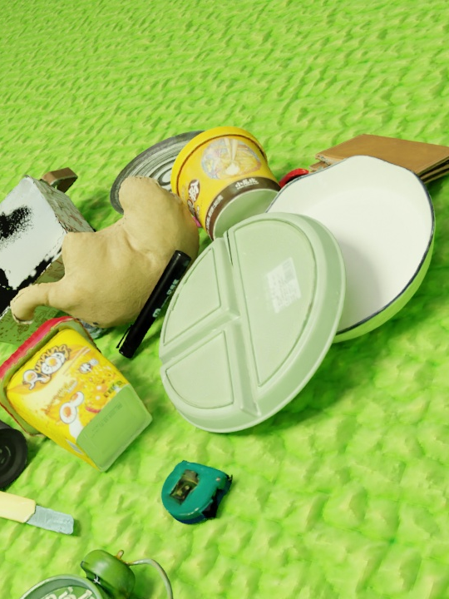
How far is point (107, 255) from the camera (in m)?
0.80
